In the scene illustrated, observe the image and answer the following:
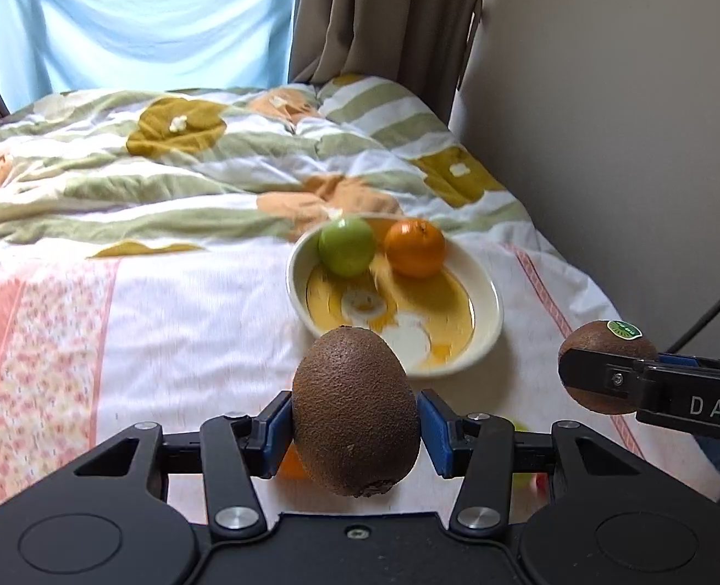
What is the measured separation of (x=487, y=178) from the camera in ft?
3.016

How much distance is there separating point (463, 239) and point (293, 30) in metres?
1.084

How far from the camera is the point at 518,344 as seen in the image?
15.04 inches

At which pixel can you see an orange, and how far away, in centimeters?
(415,248), 38.2 centimeters

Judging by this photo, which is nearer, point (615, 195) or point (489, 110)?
point (615, 195)

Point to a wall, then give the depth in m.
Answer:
(639, 118), 0.709 m

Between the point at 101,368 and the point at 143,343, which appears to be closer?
the point at 101,368

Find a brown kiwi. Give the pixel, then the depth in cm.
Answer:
(356,411), 12.4 cm

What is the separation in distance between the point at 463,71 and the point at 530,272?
1.154 meters

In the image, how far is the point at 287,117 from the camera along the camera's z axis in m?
1.026

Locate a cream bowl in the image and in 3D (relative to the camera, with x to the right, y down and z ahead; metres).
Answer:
(485, 310), at (0.119, 0.017, 0.377)

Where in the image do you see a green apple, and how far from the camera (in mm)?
[346, 246], 371 mm

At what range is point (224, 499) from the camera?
0.066m

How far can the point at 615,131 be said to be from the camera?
2.576 feet

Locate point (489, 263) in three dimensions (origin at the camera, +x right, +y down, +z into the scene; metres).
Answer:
(0.152, -0.035, 0.464)

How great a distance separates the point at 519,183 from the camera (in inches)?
45.28

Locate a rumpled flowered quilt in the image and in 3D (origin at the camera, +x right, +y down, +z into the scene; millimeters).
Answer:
(172, 167), at (-399, -269, 782)

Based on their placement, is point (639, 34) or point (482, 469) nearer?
point (482, 469)

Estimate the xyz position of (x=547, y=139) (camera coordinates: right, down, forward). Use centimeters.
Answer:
(52.6, -43.5, 101.0)

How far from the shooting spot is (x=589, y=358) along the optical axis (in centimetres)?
14.3

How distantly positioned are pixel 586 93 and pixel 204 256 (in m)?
0.983

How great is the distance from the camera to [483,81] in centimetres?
122.7

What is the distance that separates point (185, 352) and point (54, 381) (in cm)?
12.1
